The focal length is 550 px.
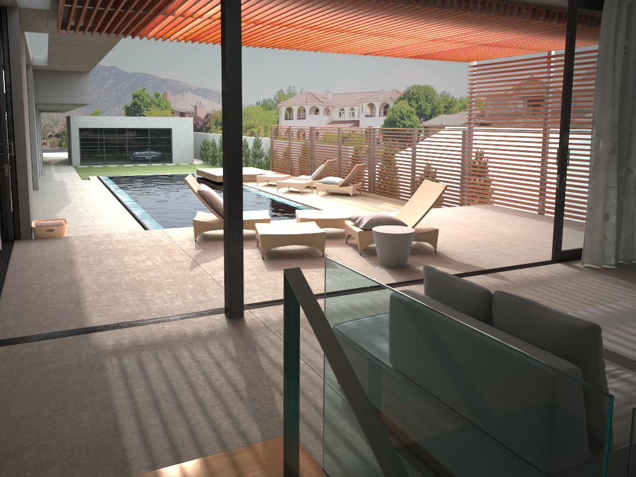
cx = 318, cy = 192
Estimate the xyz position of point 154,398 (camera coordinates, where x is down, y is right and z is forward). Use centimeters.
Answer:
(116, -92, 309)

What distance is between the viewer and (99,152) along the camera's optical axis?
31305mm

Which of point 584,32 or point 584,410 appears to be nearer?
point 584,410

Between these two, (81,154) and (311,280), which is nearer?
(311,280)

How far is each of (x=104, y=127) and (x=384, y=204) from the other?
23.3m

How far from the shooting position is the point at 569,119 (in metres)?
6.08

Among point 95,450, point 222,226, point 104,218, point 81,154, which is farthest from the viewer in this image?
point 81,154

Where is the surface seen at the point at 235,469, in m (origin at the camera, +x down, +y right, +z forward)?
(1.24, -0.37, 2.46)

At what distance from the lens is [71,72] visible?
52.3 feet

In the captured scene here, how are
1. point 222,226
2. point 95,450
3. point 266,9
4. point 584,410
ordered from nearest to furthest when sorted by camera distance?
point 584,410 < point 95,450 < point 266,9 < point 222,226

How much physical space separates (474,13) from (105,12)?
13.6ft

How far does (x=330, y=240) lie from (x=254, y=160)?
17.7 metres

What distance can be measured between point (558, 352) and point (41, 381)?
289 cm

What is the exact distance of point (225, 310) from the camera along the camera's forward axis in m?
4.41

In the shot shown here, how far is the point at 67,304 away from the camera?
15.5ft

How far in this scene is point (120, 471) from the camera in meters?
2.44

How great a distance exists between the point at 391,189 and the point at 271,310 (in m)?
9.61

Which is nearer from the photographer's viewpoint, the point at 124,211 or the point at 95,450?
the point at 95,450

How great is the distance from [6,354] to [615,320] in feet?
13.3

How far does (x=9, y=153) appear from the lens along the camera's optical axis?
6.92 m

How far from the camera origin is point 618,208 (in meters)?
6.05

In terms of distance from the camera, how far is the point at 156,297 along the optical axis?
16.1 ft

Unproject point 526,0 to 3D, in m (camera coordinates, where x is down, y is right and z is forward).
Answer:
(-2.19, 2.38, 6.26)
